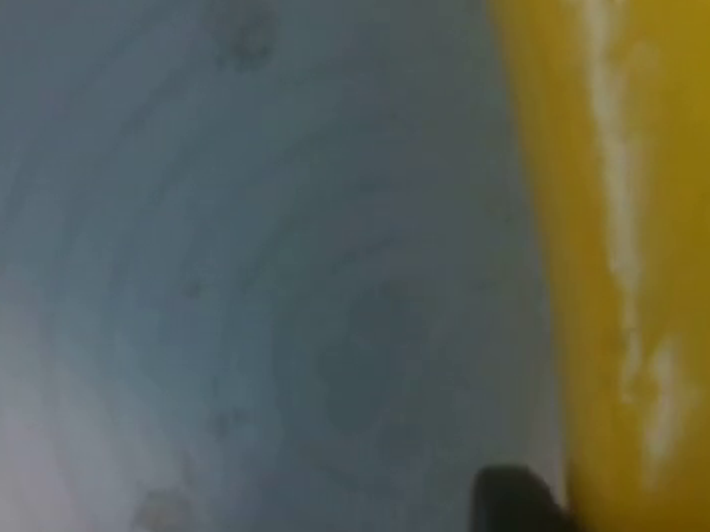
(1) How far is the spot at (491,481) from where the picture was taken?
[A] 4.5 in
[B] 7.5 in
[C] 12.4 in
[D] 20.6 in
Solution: [A] 4.5 in
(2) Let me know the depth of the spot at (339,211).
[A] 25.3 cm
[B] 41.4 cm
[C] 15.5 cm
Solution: [C] 15.5 cm
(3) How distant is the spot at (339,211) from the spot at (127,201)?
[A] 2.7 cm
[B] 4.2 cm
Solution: [A] 2.7 cm
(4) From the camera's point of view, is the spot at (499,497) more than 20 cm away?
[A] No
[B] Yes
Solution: [A] No
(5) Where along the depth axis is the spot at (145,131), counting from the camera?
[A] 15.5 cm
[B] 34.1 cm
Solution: [A] 15.5 cm
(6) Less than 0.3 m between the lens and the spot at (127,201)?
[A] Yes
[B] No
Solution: [A] Yes
